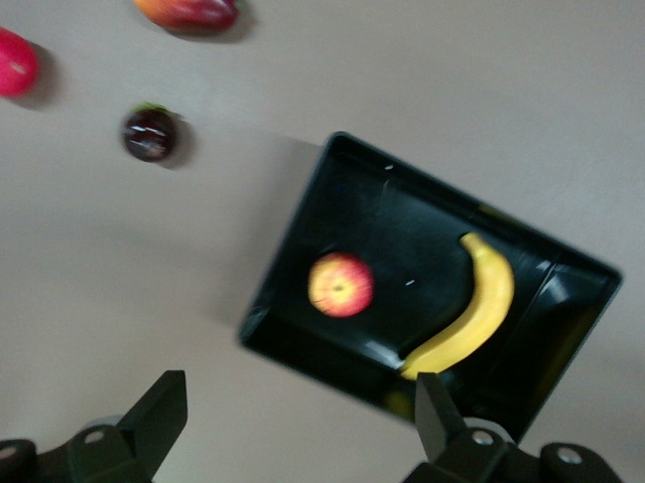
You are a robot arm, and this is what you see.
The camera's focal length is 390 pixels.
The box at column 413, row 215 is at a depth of 473 millimetres.
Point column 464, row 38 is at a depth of 439 millimetres.
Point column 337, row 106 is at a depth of 457 millimetres.
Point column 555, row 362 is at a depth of 411 millimetres.
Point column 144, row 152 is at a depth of 426 millimetres.
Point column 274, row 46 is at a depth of 448 millimetres.
